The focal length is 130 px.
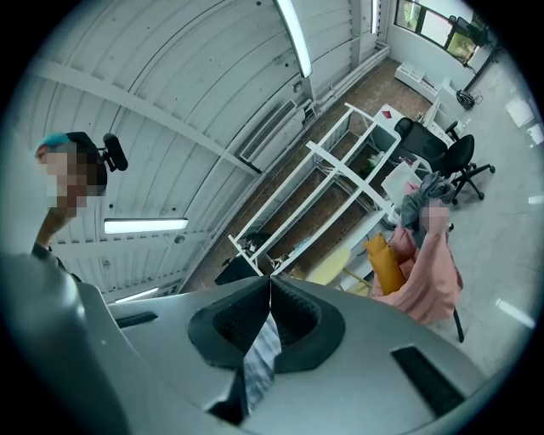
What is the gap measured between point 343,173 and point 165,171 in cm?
245.4

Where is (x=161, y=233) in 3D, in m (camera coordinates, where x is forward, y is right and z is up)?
(2.093, -2.214, -0.362)

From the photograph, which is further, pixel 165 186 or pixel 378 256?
pixel 165 186

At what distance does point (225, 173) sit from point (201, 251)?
2579 mm

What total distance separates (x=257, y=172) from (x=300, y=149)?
104.8 cm

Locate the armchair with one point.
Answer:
(429, 277)

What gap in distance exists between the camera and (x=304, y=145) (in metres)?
2.442

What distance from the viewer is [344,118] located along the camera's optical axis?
5.116ft

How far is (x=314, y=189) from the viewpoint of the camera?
2353 mm

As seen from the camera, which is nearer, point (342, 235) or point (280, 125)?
point (280, 125)

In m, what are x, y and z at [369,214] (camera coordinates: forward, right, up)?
(1.814, 1.585, 0.011)

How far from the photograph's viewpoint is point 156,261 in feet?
7.977

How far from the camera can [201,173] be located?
6.214 feet

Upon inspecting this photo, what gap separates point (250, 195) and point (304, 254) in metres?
1.715

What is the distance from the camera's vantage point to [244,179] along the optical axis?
2.844 meters

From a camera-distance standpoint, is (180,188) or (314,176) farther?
(314,176)

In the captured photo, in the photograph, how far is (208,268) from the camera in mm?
3295

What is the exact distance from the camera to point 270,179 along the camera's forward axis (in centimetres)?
269.2
